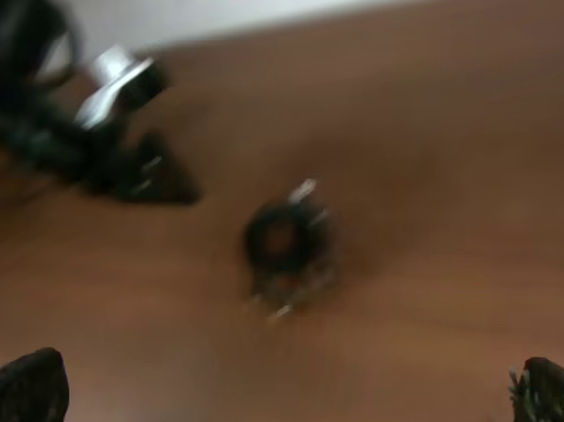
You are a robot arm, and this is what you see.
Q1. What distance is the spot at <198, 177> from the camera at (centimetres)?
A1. 64.5cm

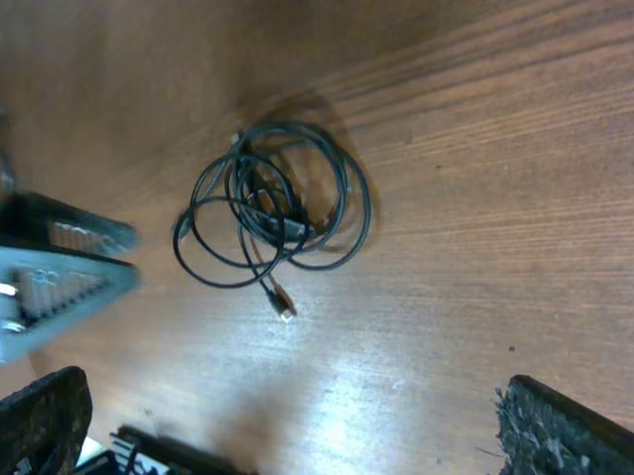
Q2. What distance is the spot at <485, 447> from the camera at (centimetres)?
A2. 27.3cm

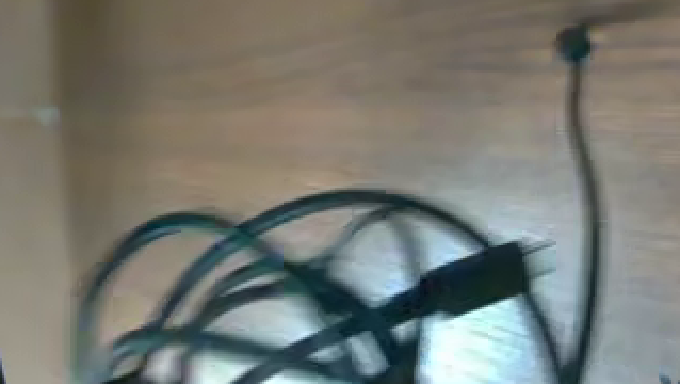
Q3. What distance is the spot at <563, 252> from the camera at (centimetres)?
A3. 32.4cm

